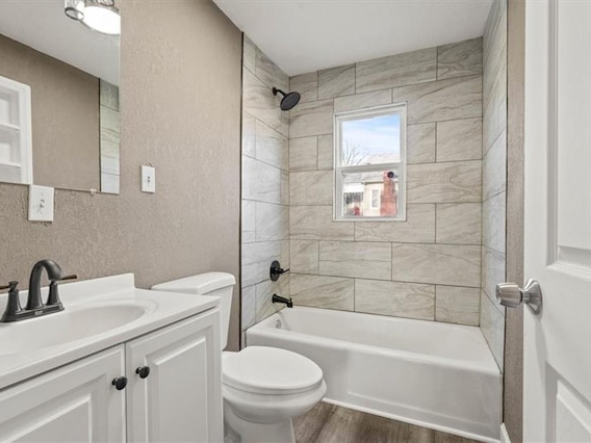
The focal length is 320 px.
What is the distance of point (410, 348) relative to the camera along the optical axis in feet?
8.31

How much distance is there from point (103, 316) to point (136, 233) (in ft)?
1.39

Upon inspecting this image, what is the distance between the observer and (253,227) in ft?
7.93

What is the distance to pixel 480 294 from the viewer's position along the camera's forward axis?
95.0 inches

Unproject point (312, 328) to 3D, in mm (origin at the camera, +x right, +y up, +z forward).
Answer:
(147, -929, 2817)

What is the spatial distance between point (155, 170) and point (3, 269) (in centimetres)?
73

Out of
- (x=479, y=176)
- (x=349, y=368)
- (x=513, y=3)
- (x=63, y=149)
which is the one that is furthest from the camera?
(x=479, y=176)

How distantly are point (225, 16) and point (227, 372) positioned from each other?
215 cm

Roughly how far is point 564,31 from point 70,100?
1487mm

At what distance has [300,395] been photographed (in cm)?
145

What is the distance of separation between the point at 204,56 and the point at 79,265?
4.53ft

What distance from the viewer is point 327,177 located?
2882 millimetres

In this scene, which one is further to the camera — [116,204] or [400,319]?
[400,319]

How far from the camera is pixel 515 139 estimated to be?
147cm

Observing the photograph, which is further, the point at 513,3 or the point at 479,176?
the point at 479,176

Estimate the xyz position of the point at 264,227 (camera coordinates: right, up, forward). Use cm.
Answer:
(-25, -5, 259)

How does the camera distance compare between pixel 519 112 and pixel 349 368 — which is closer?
pixel 519 112

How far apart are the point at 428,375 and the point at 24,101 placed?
227cm

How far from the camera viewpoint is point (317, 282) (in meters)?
2.92

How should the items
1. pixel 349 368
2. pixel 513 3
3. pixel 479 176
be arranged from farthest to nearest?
pixel 479 176, pixel 349 368, pixel 513 3

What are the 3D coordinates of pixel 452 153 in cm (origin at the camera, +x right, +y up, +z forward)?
(119, 52, 248)

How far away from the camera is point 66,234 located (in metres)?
1.18

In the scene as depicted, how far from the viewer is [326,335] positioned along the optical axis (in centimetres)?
277
